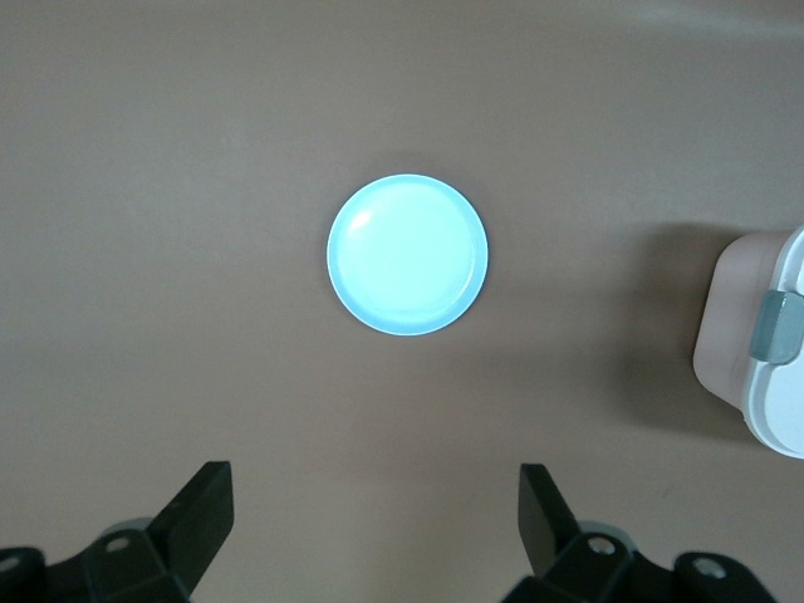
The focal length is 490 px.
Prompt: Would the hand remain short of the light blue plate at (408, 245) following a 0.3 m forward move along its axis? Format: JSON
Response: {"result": true}

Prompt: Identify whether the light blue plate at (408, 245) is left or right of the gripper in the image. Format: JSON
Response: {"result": "right"}

